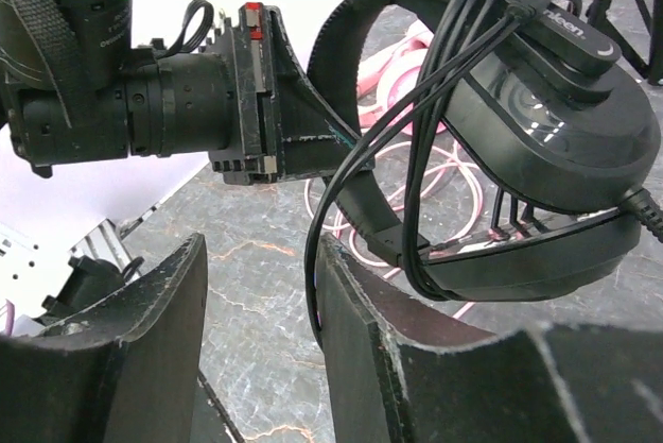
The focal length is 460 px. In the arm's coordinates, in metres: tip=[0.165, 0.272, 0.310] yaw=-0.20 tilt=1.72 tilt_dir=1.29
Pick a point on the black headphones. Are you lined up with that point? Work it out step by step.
Black headphones: at (551, 114)
Spot straight below the gripper: below the picture
Gap right in the picture ~ 0.099 m
Gap up in the picture ~ 0.027 m
Picture right, in the arm's axes = (cos(yaw), sin(yaw)) = (cos(-0.20), sin(-0.20)) = (0.980, -0.199)
Picture up, in the arm's axes = (-sin(yaw), cos(yaw)) = (0.199, 0.980)
Move = gap right * picture right + gap up * picture up = 0.099 * (0.980, -0.199) + 0.027 * (0.199, 0.980) = (0.102, 0.007) m
Target = tip + move = (0.165, 0.272) + (0.102, 0.007) = (0.267, 0.279) m
Length of the move = sqrt(0.102**2 + 0.007**2) = 0.102 m
Lined up (within 0.02 m)? 0.102 >= 0.02, so no
